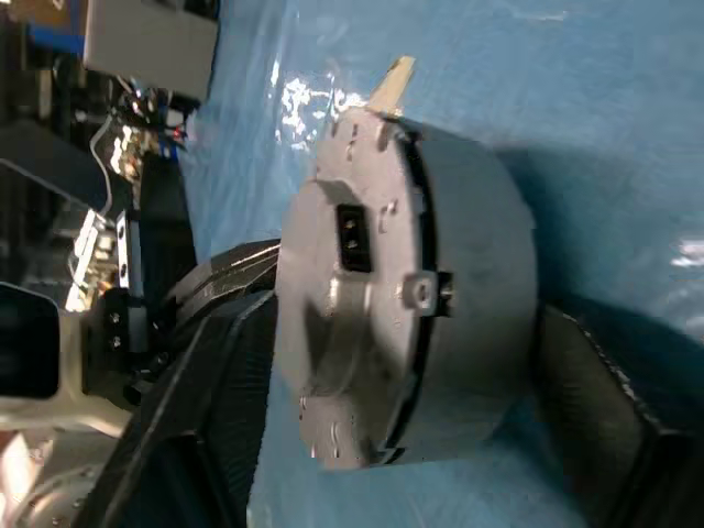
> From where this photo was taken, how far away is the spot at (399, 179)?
8.4 cm.
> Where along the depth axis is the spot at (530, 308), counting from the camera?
8.4 cm.
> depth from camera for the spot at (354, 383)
9.8 cm.
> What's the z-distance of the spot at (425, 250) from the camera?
7.9 cm.
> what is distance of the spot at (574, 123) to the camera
9.9 cm.
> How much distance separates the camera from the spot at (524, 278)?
8.3 cm.
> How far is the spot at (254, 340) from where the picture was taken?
8.6 cm.
